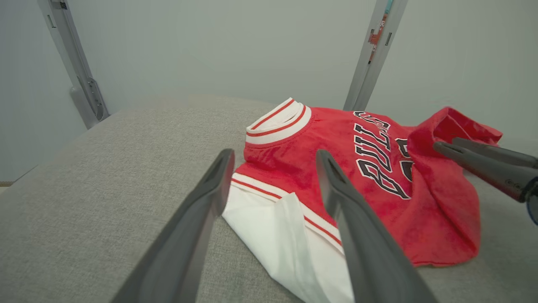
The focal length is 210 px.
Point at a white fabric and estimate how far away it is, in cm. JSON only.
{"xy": [303, 261], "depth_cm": 14.7}
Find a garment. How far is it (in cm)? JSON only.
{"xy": [299, 245], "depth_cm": 15.7}
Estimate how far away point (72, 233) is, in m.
0.174
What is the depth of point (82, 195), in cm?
20.8
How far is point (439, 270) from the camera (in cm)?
16.8
